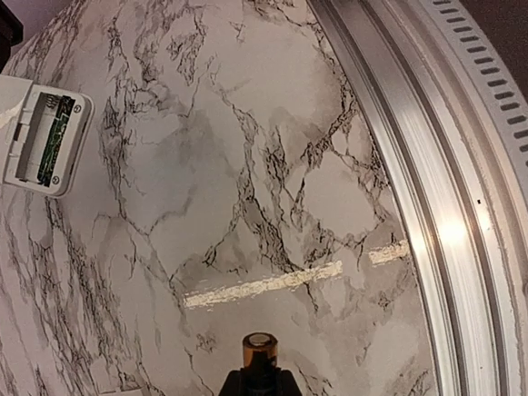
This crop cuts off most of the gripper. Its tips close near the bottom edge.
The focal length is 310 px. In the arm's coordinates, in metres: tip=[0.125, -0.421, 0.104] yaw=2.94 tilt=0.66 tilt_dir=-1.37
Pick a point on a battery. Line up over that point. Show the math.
Battery: at (259, 348)
Where the gripper would land: (260, 383)
Offset right in the picture ≈ 0.004 m
Offset up in the picture ≈ 0.015 m
Picture right, in the arm's axes = (cos(yaw), sin(yaw)) = (cos(2.94), sin(2.94)) = (-0.980, 0.200)
Picture up, in the arm's axes = (-sin(yaw), cos(yaw)) = (-0.200, -0.980)
Move = offset right * picture right + offset up * picture up = 0.004 * (-0.980, 0.200) + 0.015 * (-0.200, -0.980) = (-0.007, -0.014) m
Goal = tip + move = (0.125, -0.421) + (-0.007, -0.014) = (0.118, -0.435) m
Length of the move = sqrt((-0.007)^2 + (-0.014)^2) = 0.016 m
Lined up to begin with (within 0.02 m)? 0.016 < 0.02, so yes
